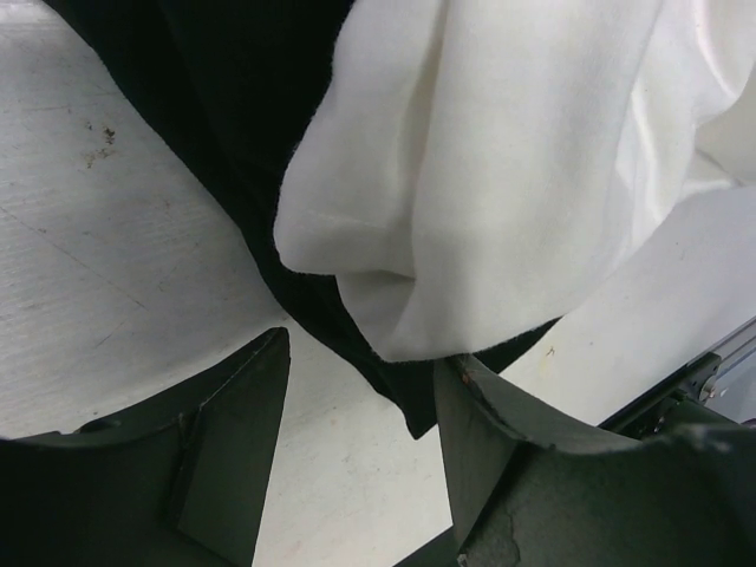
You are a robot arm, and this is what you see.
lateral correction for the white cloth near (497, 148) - Right 2.8 centimetres
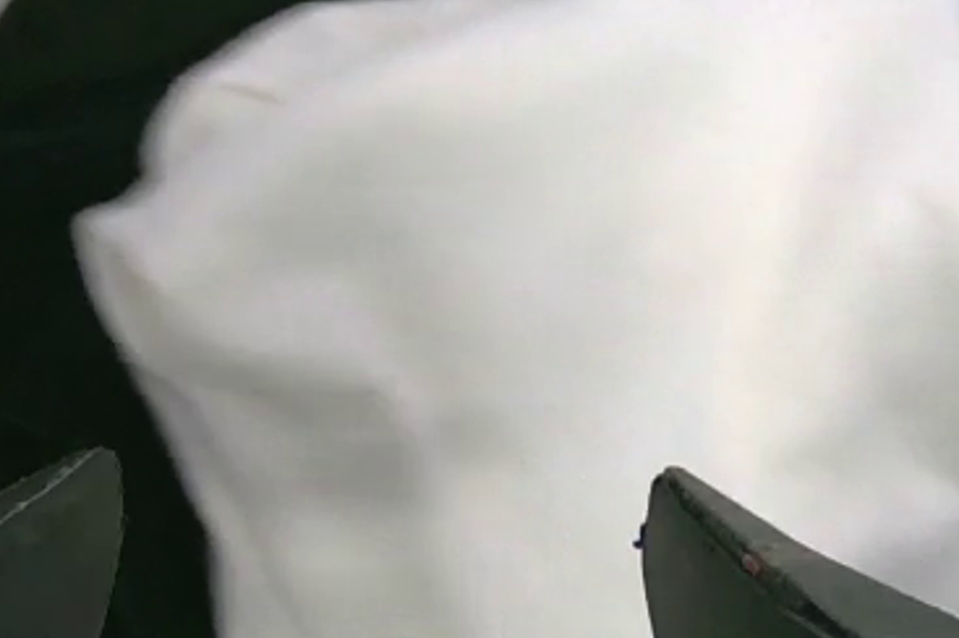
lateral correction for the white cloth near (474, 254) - Right 1.7 centimetres
